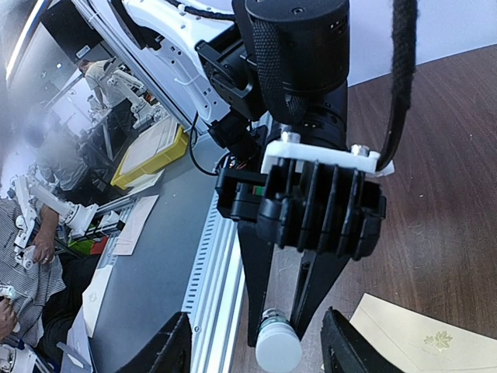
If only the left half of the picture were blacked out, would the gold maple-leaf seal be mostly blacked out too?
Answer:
No.
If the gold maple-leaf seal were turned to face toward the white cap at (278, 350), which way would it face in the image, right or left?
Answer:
Left.
